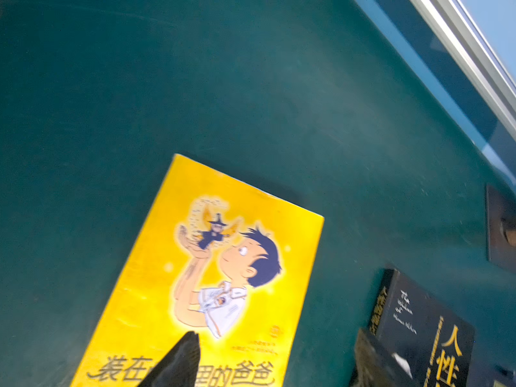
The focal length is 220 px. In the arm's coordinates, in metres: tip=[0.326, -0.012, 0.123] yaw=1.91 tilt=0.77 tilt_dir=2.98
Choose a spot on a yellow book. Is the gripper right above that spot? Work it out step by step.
Yellow book: at (206, 268)
Spot straight below the gripper: (228, 283)
Offset right in the image ≈ -0.019 m
Offset up in the image ≈ 0.013 m
Image right, in the arm's axes = (cos(yaw), sin(yaw)) = (cos(1.91), sin(1.91)) = (-0.333, 0.943)
Image up, in the arm's axes = (-sin(yaw), cos(yaw)) = (-0.943, -0.333)
Move = offset right × image right + offset up × image up = -0.019 × (-0.333, 0.943) + 0.013 × (-0.943, -0.333) = (-0.006, -0.022) m
Goal = tip + move = (0.326, -0.012) + (-0.006, -0.022) = (0.320, -0.034) m
Distance to move = √((-0.006)² + (-0.022)²) = 0.023 m
Lined up (within 0.02 m)? 0.023 ≥ 0.02, so no
